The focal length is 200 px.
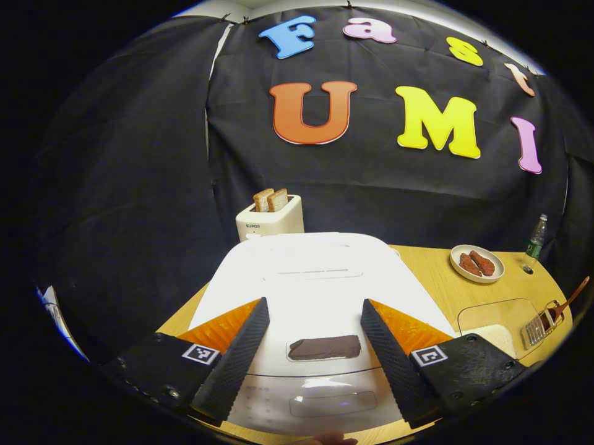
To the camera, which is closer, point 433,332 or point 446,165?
point 433,332

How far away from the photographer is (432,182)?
21.41 inches

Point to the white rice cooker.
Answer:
(312, 278)

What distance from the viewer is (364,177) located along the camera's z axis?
0.60 meters

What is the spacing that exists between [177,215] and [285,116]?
21.23 inches

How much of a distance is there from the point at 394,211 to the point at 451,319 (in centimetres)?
45.8

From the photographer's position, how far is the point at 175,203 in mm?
600

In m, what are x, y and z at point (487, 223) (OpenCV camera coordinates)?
(0.730, -0.001, 0.499)

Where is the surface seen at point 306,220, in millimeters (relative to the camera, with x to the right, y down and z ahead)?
(33, -9, 696)

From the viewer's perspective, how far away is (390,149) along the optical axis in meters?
0.55

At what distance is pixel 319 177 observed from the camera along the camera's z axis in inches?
24.96

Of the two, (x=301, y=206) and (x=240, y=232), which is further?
(x=301, y=206)

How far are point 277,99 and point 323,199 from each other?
0.45 metres

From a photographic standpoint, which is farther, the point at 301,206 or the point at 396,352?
the point at 301,206

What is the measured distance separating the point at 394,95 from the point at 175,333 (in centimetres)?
93.2

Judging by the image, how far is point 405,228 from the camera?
63.7 centimetres

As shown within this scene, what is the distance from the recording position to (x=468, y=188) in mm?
500

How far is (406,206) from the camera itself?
1.975 ft

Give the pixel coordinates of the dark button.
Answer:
(325, 347)
